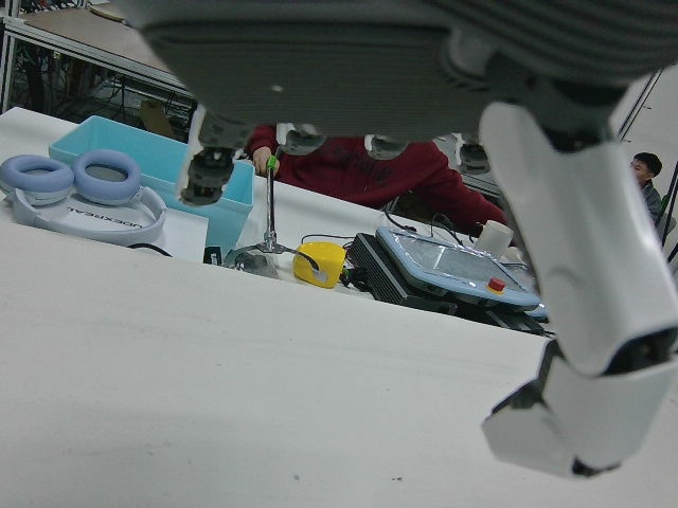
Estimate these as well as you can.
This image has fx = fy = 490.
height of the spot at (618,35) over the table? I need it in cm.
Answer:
34.5 cm.
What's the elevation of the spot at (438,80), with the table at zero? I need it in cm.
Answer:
32.1 cm.
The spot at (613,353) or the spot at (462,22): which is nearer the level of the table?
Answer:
The spot at (613,353).
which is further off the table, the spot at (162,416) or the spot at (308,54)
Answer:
The spot at (308,54).
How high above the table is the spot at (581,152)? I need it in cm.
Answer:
31.8 cm.
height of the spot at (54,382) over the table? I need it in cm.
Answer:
0.0 cm.
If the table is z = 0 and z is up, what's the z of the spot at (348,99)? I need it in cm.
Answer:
30.5 cm.
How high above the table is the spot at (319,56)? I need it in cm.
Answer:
31.5 cm.
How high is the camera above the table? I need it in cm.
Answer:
32.3 cm.
